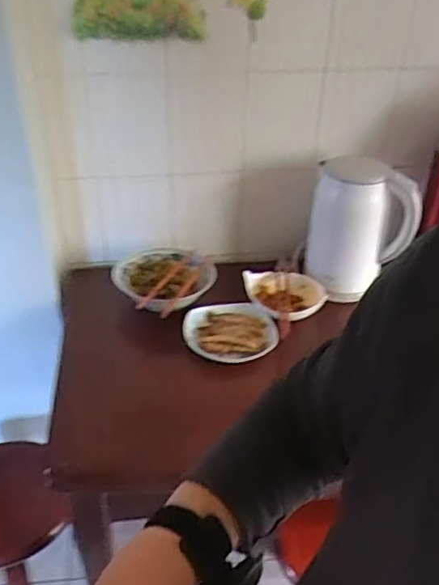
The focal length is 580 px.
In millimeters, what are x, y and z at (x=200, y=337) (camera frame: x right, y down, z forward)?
(-35, 82, 1036)

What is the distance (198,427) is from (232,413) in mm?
94

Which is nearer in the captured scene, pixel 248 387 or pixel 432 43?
pixel 432 43

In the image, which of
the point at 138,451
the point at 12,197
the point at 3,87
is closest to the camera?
the point at 3,87

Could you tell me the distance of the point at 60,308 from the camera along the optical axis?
112.2cm

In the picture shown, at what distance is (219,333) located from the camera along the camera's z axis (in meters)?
1.051

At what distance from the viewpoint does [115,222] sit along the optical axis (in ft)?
4.480

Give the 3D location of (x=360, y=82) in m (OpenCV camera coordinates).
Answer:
(0.282, -0.417, 1.175)

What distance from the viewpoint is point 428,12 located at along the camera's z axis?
41.86 inches

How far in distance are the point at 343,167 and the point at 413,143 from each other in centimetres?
15.6

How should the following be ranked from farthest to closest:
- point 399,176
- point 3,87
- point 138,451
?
1. point 138,451
2. point 399,176
3. point 3,87

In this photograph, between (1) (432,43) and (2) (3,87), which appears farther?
(1) (432,43)

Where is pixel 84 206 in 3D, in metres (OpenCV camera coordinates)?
(-0.296, -0.187, 1.272)

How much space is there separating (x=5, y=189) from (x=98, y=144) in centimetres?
20.6

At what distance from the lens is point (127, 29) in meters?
1.043

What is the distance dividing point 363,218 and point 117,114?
1.630ft

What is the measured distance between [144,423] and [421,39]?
999 millimetres

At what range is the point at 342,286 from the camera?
1152 millimetres

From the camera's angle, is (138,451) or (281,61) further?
(138,451)

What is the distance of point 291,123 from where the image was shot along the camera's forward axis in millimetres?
1293

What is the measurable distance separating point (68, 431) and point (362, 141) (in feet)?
2.897

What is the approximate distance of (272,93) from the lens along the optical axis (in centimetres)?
118.8

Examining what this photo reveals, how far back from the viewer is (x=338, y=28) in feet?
3.614
